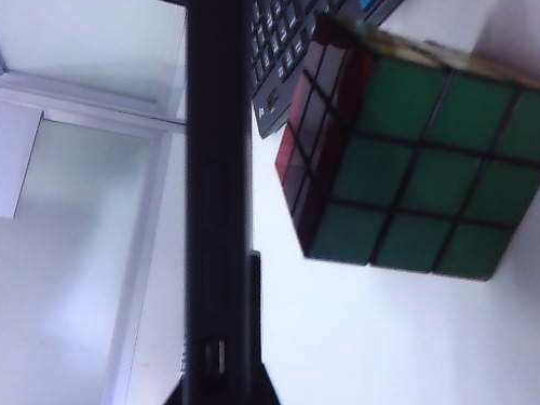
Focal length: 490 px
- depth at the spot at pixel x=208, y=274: 8 centimeters
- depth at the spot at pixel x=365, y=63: 11 centimeters
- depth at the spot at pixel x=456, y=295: 16 centimeters
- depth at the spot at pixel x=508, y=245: 14 centimeters
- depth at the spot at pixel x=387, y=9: 22 centimeters
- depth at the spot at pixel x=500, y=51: 15 centimeters
